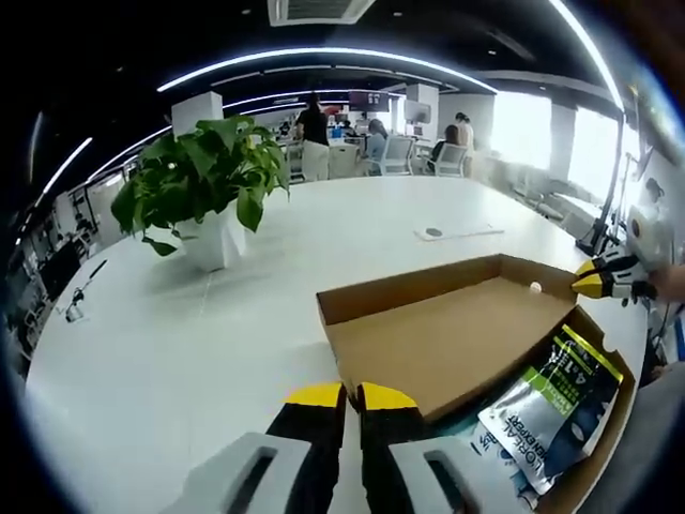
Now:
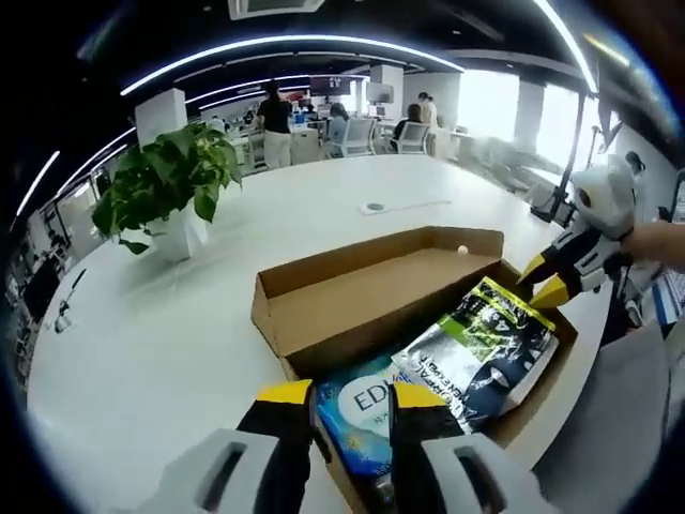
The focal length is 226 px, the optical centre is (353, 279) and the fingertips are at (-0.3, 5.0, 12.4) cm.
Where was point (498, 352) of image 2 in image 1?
[577, 407]
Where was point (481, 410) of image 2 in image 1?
[558, 467]
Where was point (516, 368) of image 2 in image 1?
[591, 421]
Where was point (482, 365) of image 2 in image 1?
[564, 421]
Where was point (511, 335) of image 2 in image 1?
[588, 388]
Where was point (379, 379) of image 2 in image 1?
[465, 440]
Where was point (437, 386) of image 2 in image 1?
[522, 445]
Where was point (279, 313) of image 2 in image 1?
[345, 344]
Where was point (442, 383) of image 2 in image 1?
[527, 442]
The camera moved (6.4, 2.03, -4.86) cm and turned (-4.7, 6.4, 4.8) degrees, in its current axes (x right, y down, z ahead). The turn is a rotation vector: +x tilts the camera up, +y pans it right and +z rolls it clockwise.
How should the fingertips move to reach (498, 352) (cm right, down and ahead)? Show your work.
Same point in image 1: (577, 407)
Lens distortion: too large to triangulate
Depth ≈ 18.5 cm
Right of the camera ≈ 14.6 cm
Down from the camera ≈ 7.4 cm
From the fingertips = (right, down, depth) − fingertips = (14.6, 7.4, 18.5) − (-0.3, 5.0, 12.4) = (14.9, 2.4, 6.1) cm
Between the fingers? no
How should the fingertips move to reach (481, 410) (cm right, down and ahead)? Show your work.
Same point in image 1: (558, 467)
Lens distortion: too large to triangulate
Depth ≈ 15.3 cm
Right of the camera ≈ 11.4 cm
Down from the camera ≈ 11.7 cm
From the fingertips = (right, down, depth) − fingertips = (11.4, 11.7, 15.3) − (-0.3, 5.0, 12.4) = (11.7, 6.7, 2.9) cm
Between the fingers? no
